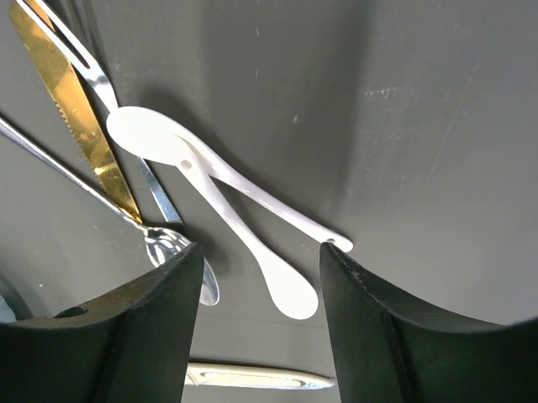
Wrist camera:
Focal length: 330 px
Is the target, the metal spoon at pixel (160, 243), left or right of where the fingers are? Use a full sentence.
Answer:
Horizontally, the metal spoon at pixel (160, 243) is offset from the gripper to the left.
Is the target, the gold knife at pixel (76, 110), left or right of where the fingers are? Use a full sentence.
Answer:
Horizontally, the gold knife at pixel (76, 110) is offset from the gripper to the left.
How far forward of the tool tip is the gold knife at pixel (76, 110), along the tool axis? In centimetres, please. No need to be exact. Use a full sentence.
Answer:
The axial distance from the jaws to the gold knife at pixel (76, 110) is 4 centimetres.
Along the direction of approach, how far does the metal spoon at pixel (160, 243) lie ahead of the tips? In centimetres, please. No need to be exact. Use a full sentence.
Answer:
For the fingertips to be even with the metal spoon at pixel (160, 243), the arm must advance 2 centimetres.
